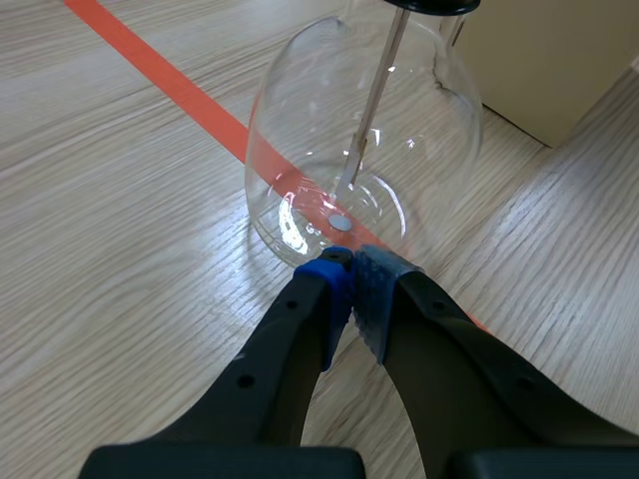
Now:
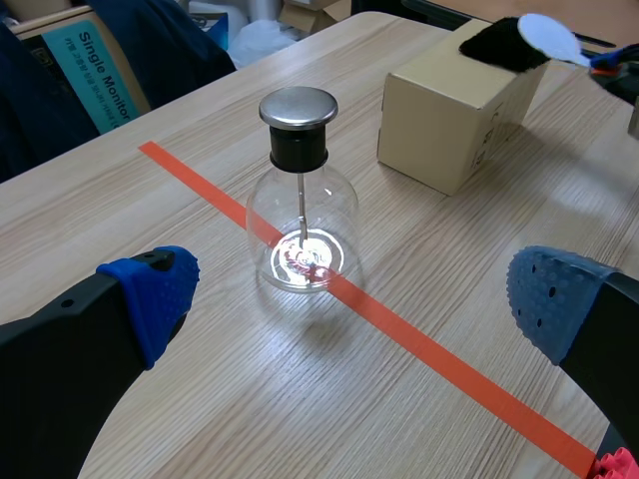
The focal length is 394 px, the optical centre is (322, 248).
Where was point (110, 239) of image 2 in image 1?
out of view
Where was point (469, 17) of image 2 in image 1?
out of view
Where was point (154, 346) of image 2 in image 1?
on the gripper
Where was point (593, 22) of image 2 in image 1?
out of view
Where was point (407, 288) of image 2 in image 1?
[508, 289]
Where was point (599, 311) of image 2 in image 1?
on the gripper
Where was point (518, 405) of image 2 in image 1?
out of view
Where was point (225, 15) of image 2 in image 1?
out of view
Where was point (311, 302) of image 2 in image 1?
hidden
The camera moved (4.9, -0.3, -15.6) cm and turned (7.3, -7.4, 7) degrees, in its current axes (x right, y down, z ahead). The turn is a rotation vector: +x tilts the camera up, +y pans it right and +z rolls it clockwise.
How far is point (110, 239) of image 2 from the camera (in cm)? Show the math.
Same point in image 1: out of view, so can't triangulate
Estimated depth ≈ 38.5 cm
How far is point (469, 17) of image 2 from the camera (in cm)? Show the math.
Same point in image 1: out of view, so can't triangulate
Estimated depth ≈ 70.4 cm
